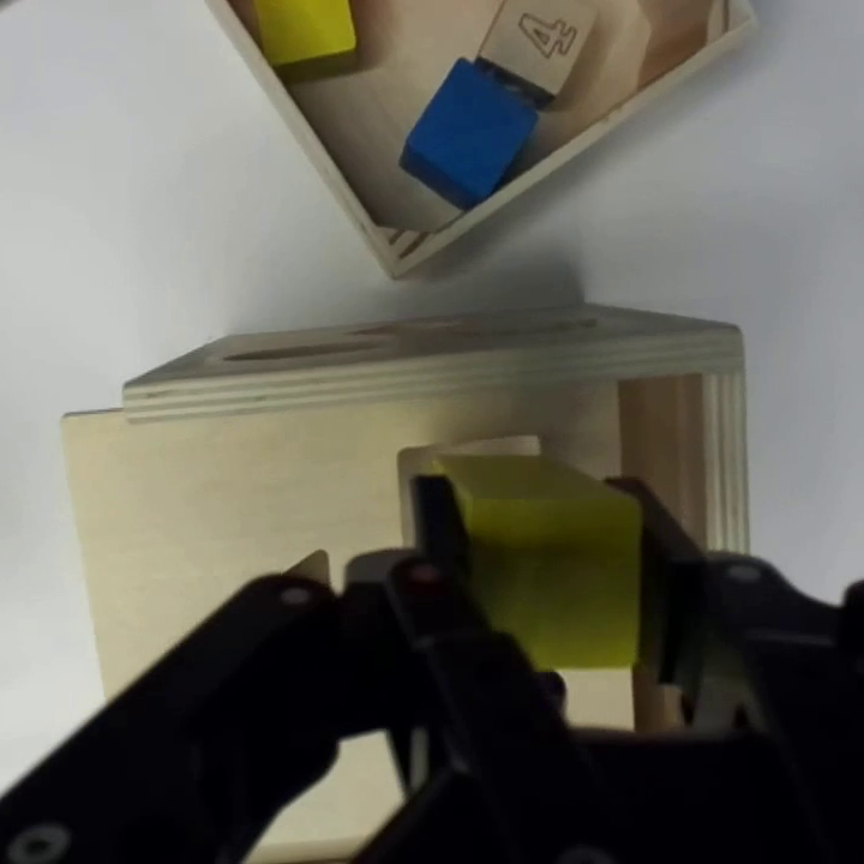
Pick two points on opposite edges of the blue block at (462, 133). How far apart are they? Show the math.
True size ≈ 3.0 cm
Edges: (426, 109), (511, 165)
Size in pixels = √((511 - 426)² + (165 - 109)²) = 102 px
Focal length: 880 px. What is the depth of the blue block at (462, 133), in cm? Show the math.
Depth = focal length · true size / size in pixels = 880 · 3.0 / 102 = 25.9 cm
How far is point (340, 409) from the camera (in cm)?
20.6
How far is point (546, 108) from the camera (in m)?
0.319
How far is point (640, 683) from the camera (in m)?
0.236
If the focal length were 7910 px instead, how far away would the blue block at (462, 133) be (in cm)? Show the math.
Depth = focal length · true size / size in pixels = 7910 · 3.0 / 102 = 232.6 cm
